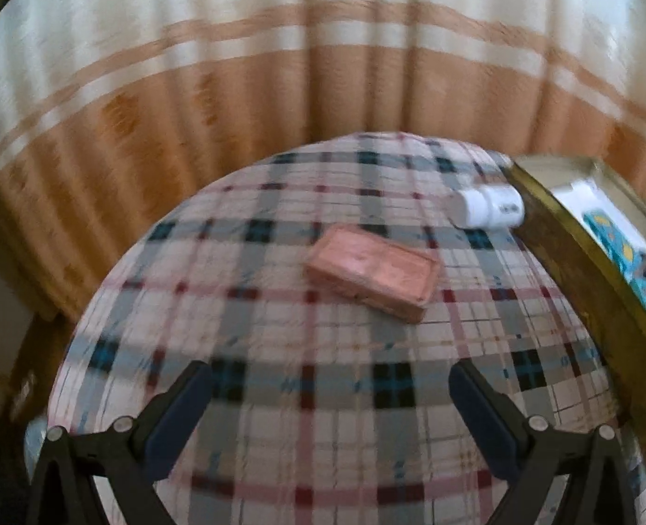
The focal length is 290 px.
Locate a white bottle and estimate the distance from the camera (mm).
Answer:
[490, 206], 180 mm

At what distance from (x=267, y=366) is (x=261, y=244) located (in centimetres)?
8.6

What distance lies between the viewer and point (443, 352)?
5.33 inches

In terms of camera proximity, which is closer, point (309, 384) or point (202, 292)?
point (309, 384)

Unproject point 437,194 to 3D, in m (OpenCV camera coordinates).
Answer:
(0.101, -0.062, 0.235)

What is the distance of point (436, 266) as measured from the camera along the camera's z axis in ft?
0.513

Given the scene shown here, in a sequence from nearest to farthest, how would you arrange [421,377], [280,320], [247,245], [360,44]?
[421,377]
[280,320]
[247,245]
[360,44]

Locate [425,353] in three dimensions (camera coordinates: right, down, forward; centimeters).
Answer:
(5.3, 4.7, 13.6)

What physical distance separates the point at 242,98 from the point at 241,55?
73 mm

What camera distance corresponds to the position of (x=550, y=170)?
8.32 inches

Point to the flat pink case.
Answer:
(373, 271)

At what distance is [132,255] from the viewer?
18.3 centimetres

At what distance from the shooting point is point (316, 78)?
1.062ft

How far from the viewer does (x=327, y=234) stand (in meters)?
0.174

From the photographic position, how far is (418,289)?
0.144 m

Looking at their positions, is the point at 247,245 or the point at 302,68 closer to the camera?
the point at 247,245

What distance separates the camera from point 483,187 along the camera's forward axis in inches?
7.34

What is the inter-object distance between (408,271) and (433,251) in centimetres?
4.5

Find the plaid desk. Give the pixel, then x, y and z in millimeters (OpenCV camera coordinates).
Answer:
(320, 430), at (-2, 75, 112)

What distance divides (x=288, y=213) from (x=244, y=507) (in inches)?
7.45

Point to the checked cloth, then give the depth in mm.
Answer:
(292, 430), 112 mm
